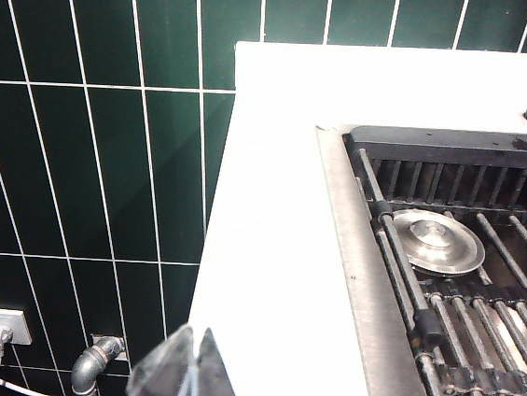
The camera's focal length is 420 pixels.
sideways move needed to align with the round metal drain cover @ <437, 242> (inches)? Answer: 6.9 inches right
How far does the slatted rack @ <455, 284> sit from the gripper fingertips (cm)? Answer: 30.9 centimeters
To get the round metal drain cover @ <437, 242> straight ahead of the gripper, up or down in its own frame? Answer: down
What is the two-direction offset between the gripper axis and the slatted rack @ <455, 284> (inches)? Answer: 7.1 inches right / 6.4 inches down
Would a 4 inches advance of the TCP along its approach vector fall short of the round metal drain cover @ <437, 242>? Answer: yes
